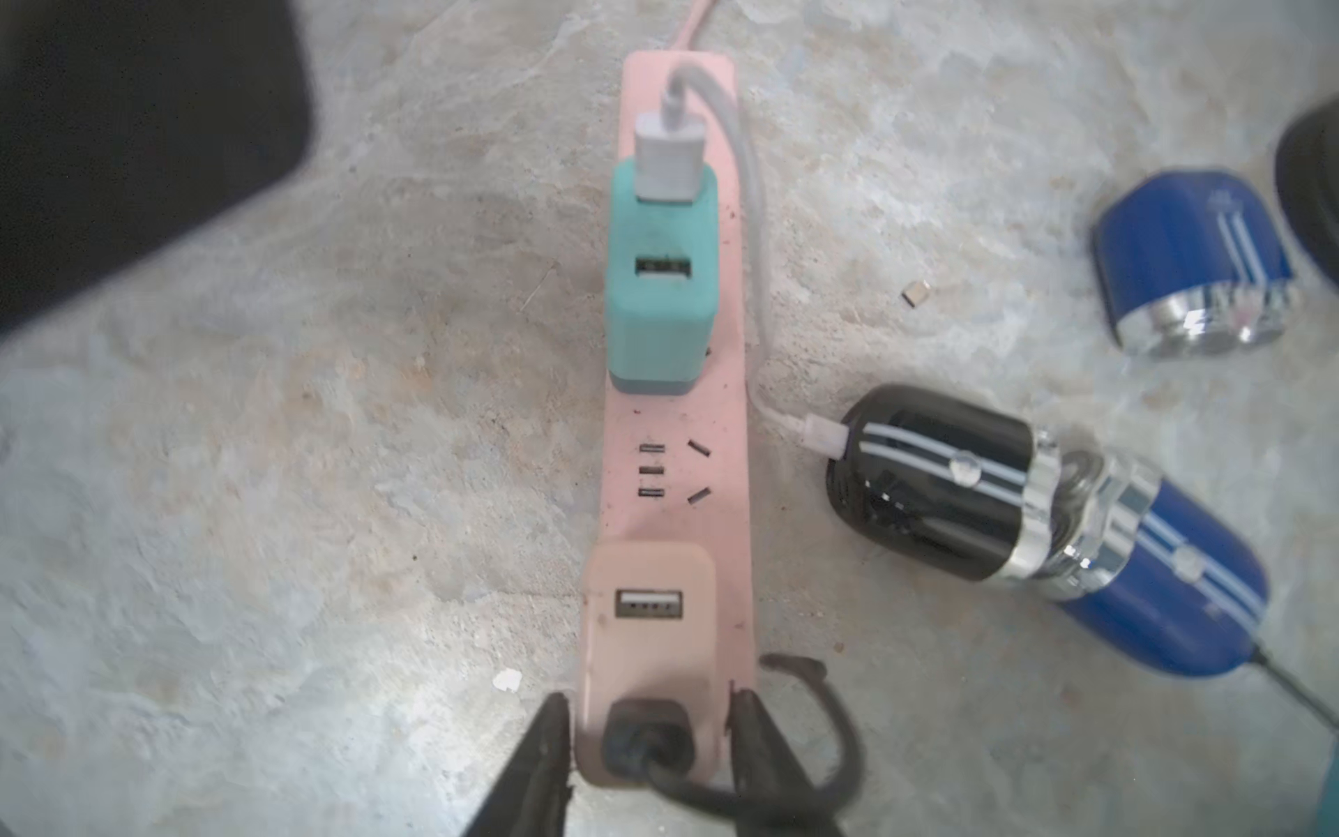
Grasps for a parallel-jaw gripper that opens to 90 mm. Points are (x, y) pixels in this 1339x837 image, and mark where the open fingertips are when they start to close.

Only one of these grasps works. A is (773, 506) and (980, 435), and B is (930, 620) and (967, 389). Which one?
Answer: B

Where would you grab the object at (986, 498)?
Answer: [[890, 614], [897, 363]]

